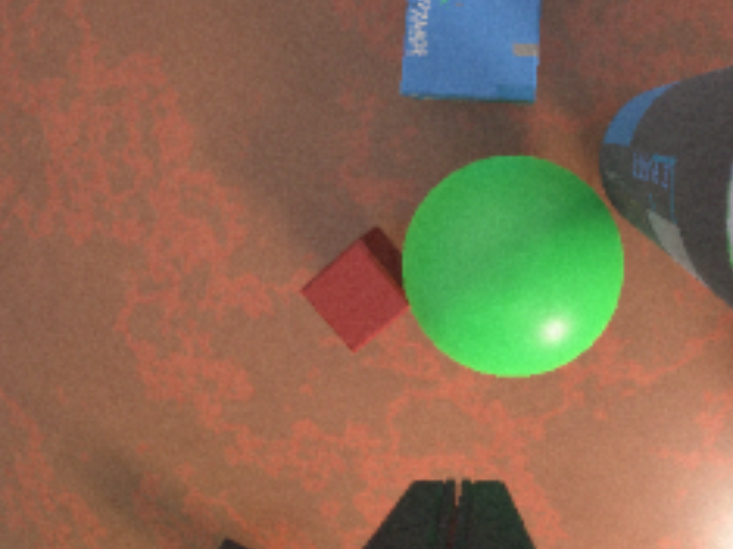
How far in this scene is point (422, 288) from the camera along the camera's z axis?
152 millimetres

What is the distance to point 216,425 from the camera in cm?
25.2

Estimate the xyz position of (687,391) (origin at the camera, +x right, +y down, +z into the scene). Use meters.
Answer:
(0.123, 0.047, 0.194)

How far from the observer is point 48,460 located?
0.29 m

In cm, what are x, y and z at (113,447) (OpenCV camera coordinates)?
(-13.7, 8.8, 27.5)

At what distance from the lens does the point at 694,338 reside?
0.620 feet

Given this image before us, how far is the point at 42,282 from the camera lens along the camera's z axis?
0.26 m

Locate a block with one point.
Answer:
[360,288]

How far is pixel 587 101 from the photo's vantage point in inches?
7.08

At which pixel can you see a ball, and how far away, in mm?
[513, 266], 135 mm

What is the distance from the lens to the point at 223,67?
0.693 feet

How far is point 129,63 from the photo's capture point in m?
0.22
